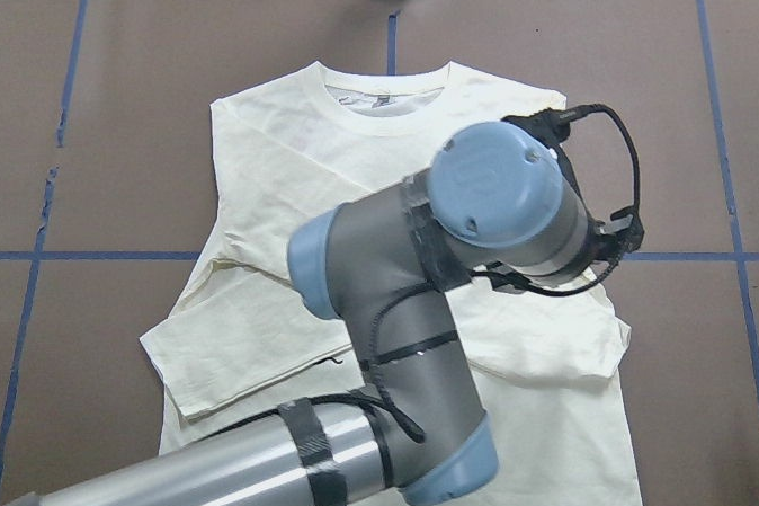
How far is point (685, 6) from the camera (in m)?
1.030
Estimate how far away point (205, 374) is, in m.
0.838
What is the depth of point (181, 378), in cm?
83.3
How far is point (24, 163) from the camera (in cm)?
93.6
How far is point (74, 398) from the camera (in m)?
0.833
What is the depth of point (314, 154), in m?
0.939
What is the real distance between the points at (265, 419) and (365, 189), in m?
0.472
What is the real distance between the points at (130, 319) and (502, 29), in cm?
59.3
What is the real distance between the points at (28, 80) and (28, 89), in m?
0.012
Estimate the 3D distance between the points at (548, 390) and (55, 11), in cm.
79.7
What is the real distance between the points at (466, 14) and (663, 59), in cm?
25.9
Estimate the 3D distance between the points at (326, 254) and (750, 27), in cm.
78.1
